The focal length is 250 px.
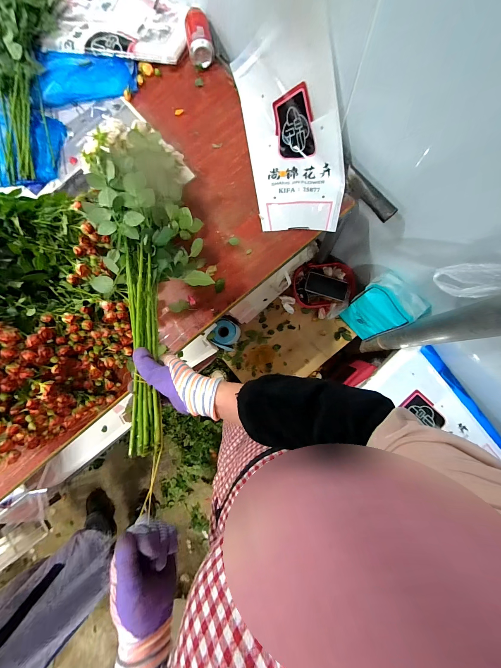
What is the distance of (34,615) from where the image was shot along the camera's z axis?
1.955ft

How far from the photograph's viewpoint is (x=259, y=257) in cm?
59.0

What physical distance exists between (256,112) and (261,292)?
0.499m

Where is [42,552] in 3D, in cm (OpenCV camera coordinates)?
(-94.1, 98.6, 113.0)

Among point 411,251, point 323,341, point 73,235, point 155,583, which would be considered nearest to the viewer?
point 155,583

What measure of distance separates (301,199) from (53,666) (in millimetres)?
1930

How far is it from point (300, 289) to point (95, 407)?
69.2 cm

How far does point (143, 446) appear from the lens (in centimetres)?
30.7

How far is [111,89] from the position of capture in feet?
2.035

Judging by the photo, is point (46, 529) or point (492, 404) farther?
point (46, 529)

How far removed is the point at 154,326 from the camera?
395mm

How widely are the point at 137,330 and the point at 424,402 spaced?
30.38 inches

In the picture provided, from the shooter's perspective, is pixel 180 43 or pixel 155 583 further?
pixel 180 43

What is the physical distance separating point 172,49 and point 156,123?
0.552ft

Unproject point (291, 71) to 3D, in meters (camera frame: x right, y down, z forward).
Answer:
(0.082, -0.522, 0.497)

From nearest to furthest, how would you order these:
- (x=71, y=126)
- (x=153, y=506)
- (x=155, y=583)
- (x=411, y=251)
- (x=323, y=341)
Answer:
(x=155, y=583) < (x=411, y=251) < (x=71, y=126) < (x=323, y=341) < (x=153, y=506)

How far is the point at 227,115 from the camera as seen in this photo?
621 mm

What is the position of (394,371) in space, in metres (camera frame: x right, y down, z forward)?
(0.434, 0.114, 0.753)

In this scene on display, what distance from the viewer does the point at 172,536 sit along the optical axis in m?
0.315

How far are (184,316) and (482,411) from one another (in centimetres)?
83.3

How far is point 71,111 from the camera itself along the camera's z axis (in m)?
0.635

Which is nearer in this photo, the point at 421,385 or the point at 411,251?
the point at 411,251

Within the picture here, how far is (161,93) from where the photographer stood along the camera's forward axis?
0.629 metres
